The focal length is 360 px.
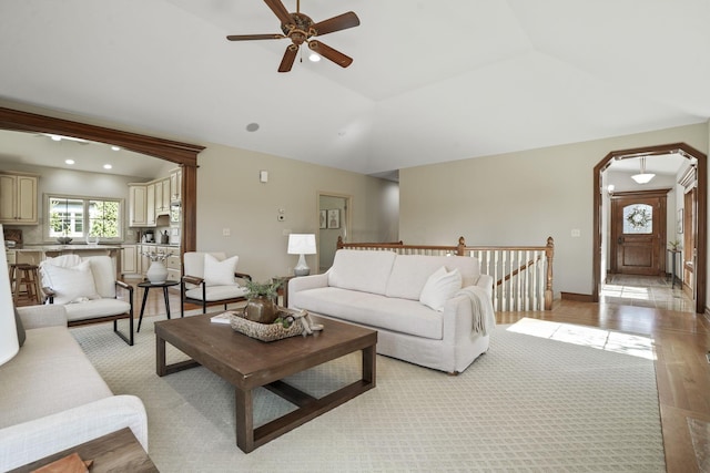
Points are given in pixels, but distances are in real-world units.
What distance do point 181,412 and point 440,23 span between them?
4.12 m

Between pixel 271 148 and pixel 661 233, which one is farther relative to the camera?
pixel 661 233

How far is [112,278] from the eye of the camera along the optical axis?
3.84 meters

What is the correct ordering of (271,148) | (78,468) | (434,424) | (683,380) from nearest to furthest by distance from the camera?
(78,468) < (434,424) < (683,380) < (271,148)

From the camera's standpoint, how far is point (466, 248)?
5.16 metres

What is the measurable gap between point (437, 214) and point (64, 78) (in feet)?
20.4

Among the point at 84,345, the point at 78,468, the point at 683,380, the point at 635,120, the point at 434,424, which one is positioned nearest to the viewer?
the point at 78,468

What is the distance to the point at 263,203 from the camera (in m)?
6.56

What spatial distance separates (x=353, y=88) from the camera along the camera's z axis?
5.42 m

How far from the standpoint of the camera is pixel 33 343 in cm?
206

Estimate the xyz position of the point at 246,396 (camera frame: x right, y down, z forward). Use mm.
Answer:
(-554, 818, 1844)

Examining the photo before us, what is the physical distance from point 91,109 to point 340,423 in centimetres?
471

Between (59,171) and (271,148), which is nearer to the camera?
(271,148)

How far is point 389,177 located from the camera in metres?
9.25

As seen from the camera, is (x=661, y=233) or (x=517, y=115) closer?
(x=517, y=115)

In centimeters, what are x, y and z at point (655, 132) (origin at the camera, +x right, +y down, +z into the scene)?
(433, -150, 519)

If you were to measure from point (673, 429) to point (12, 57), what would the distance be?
6101 millimetres

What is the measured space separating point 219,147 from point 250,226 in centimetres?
141

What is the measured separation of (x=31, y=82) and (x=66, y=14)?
3.36 ft

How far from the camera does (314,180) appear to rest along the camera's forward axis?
7434 mm

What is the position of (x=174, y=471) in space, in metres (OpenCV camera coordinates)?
(-0.85, 1.11, 1.69)

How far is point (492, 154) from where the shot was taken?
677cm

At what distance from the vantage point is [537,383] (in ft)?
8.82
